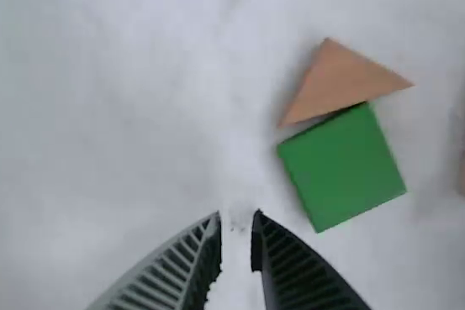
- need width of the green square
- ~3.3 centimeters.
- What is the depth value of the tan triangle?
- ~12.5 centimeters.
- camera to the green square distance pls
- ~12.8 centimeters.
